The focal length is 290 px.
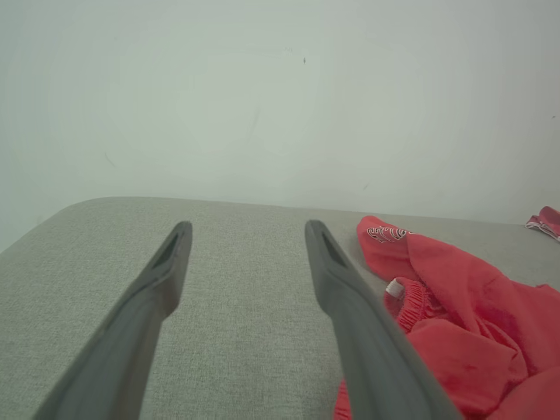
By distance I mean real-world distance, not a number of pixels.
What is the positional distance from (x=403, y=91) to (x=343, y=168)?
0.190m

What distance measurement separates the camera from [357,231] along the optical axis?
15.33 inches

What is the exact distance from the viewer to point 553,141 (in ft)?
2.264

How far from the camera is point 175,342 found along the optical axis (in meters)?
0.220

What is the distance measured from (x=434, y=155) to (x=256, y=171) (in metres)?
0.396

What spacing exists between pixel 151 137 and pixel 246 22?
11.42 inches

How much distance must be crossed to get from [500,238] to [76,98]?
818 mm

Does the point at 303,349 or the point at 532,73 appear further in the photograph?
the point at 532,73

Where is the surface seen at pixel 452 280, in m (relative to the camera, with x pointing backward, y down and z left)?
(-0.256, 0.061, -0.148)

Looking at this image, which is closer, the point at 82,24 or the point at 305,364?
the point at 305,364

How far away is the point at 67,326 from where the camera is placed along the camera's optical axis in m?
0.216

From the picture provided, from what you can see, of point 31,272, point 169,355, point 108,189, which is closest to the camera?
point 169,355

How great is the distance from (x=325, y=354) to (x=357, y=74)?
538mm

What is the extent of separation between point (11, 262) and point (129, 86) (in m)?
0.401

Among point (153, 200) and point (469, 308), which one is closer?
point (469, 308)

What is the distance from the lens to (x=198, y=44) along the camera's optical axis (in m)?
0.529

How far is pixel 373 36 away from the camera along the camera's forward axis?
0.566 meters

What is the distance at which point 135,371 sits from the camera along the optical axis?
5.8 cm

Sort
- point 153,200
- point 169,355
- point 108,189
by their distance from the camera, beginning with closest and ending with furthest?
point 169,355, point 153,200, point 108,189

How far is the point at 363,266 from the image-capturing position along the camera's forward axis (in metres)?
0.345

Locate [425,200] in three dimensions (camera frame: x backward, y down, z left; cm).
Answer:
(-71.2, -2.1, -34.3)

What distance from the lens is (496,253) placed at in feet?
1.410

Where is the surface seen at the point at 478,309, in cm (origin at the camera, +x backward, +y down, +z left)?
(-25.3, 8.5, -16.9)
